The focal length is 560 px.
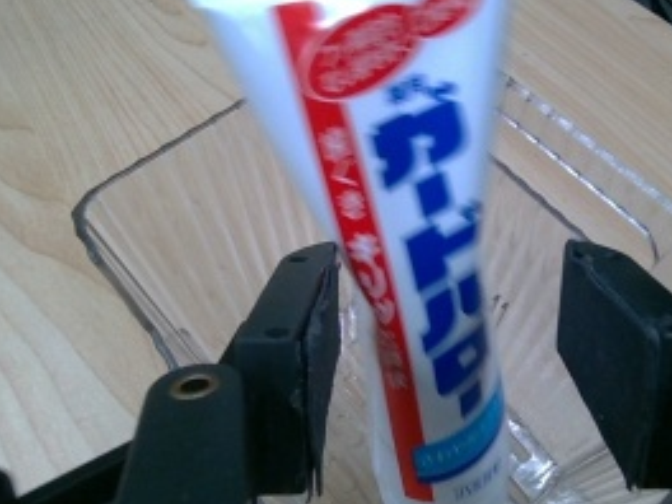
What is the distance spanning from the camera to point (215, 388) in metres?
0.07

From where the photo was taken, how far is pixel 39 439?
19.9 centimetres

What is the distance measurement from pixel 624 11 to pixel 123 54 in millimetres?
297

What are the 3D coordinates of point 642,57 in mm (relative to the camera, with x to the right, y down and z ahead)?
(178, -113, 299)

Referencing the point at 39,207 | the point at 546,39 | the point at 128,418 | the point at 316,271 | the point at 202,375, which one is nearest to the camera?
the point at 202,375

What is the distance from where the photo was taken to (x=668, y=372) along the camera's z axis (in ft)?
0.21

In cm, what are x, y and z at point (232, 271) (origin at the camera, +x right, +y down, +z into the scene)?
(-4.0, 0.8, 22.7)

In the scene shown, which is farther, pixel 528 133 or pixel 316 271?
pixel 528 133

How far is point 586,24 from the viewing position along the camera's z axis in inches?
12.48

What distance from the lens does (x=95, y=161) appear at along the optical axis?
269 mm

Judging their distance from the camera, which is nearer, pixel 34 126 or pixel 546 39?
pixel 34 126

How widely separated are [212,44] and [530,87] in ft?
0.58

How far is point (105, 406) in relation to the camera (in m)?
0.20

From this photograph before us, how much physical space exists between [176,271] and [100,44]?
166 millimetres

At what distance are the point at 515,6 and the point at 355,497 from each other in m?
0.29

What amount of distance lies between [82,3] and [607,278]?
1.152 feet

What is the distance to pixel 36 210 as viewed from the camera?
25.4 cm

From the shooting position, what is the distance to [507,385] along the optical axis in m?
0.20

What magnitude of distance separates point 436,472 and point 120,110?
242 millimetres

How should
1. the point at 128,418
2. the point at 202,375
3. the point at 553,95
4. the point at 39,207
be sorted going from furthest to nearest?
the point at 553,95 → the point at 39,207 → the point at 128,418 → the point at 202,375

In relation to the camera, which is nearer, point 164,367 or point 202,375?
point 202,375

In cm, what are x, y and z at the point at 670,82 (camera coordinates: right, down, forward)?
(18.7, -9.5, 28.6)

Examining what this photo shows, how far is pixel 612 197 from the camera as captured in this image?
0.24m
